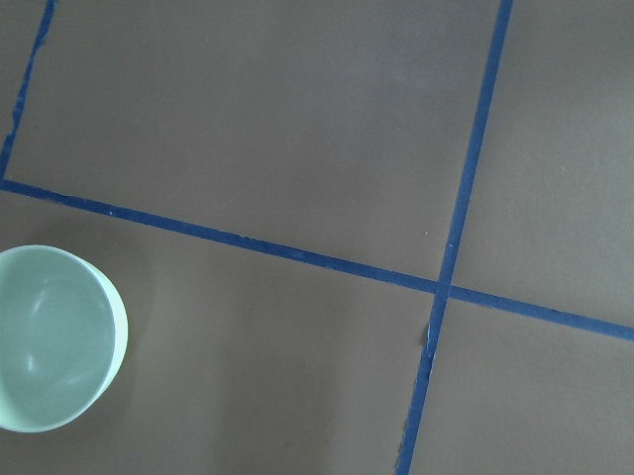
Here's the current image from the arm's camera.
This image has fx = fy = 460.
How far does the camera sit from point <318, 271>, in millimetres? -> ~376 millimetres
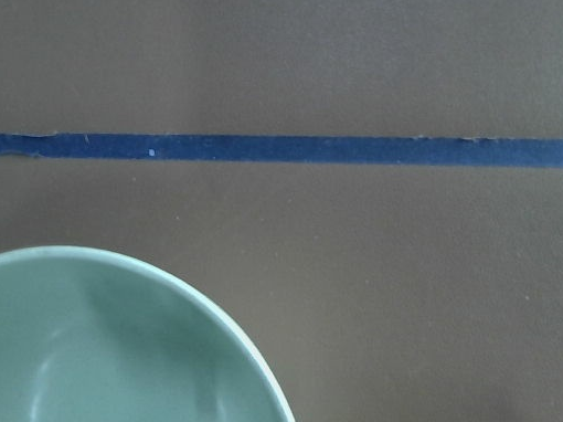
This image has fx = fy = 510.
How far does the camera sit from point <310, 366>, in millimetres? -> ~186 millimetres
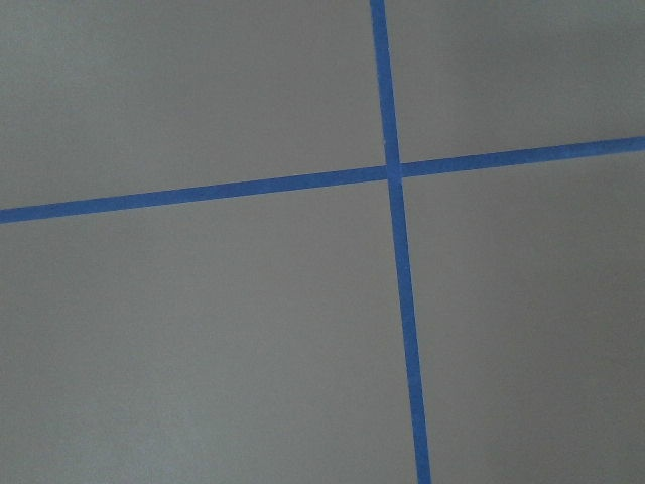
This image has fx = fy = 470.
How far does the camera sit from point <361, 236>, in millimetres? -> ~336 millimetres
